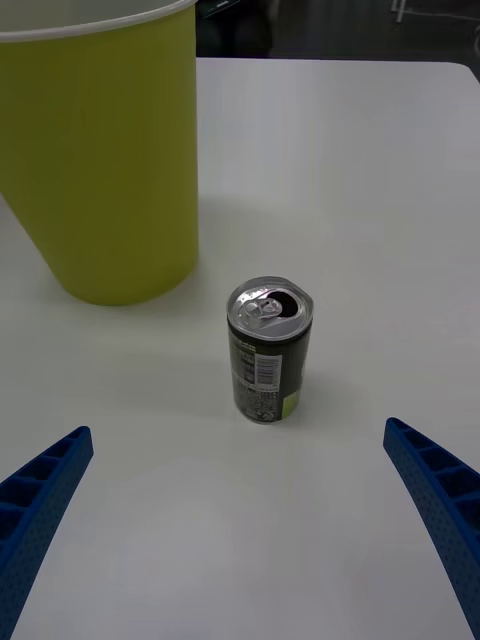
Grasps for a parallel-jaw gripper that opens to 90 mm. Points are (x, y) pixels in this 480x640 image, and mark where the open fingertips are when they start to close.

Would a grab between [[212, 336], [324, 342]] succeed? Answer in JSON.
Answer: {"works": true}

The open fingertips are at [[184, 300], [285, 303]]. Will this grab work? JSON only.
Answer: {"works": false, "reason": "slips"}

